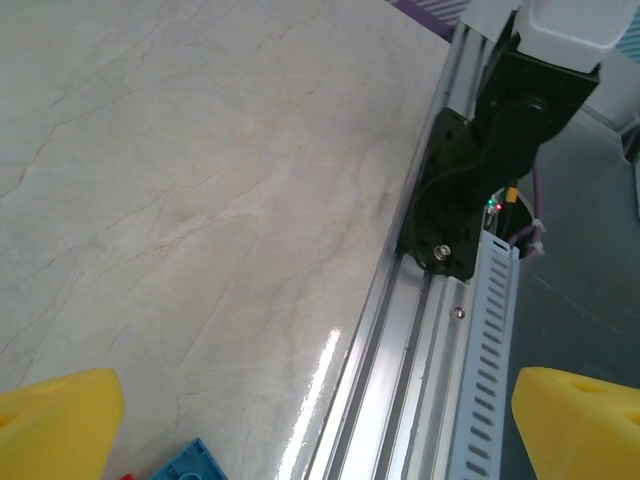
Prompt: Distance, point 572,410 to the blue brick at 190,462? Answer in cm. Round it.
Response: Roughly 18 cm.

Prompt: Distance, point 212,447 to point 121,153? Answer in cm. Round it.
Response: Roughly 20 cm.

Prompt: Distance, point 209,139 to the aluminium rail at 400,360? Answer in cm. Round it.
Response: Roughly 22 cm.

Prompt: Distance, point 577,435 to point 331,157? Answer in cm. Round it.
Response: Roughly 30 cm.

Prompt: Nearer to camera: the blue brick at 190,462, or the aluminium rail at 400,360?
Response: The blue brick is nearer.

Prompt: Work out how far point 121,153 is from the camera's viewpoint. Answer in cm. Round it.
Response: Looks like 27 cm.

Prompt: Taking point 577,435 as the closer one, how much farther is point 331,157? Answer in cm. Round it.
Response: Roughly 27 cm farther from the camera.

